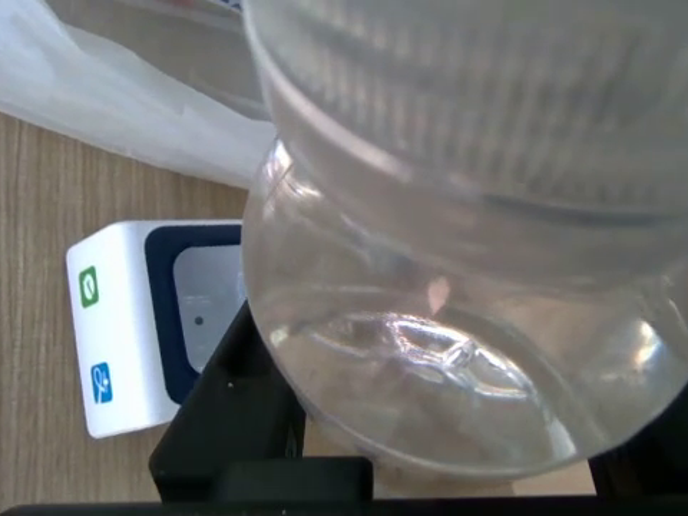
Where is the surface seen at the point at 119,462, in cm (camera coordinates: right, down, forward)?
(-10.1, 9.2, 22.0)

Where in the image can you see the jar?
(488, 287)

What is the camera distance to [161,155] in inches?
10.76

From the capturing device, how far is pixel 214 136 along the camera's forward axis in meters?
0.274

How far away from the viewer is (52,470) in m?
0.204

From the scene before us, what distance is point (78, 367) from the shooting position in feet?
0.720

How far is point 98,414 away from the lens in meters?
0.211

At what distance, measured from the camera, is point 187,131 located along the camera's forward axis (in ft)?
0.878

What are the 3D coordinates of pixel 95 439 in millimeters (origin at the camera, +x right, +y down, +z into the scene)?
(-109, 80, 217)

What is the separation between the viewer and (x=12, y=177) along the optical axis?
0.737ft

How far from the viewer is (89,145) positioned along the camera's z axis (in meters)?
0.254

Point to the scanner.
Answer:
(131, 351)
